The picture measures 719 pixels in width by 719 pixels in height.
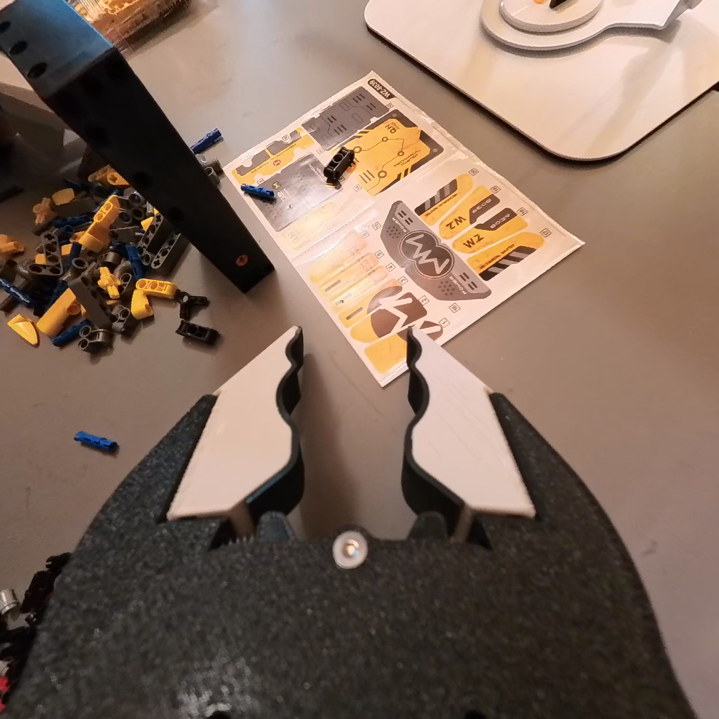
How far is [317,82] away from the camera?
222 mm

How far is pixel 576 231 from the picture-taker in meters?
0.160

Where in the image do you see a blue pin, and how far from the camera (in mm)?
(257, 191), 193 mm

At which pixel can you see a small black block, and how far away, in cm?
(339, 162), 18.7 cm

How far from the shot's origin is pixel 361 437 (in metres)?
0.145

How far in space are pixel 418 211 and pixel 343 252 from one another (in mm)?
51

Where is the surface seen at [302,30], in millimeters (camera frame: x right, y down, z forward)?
(-46, -265, 243)

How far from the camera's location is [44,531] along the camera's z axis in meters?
0.153

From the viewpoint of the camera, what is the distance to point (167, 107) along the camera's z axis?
0.782 feet

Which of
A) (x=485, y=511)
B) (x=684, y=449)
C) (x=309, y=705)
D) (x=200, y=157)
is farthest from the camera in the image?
(x=200, y=157)

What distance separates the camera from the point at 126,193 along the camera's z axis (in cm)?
20.7

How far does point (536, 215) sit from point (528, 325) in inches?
2.62

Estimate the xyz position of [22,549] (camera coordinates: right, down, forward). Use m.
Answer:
(-0.169, 0.095, 0.152)

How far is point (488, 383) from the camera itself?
14.4 cm

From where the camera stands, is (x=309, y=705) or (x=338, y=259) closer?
(x=309, y=705)

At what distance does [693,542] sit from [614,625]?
11.5 cm

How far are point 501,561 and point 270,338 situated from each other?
145 millimetres

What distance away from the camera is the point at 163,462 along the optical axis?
72mm

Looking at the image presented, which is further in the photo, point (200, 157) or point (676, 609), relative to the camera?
point (200, 157)
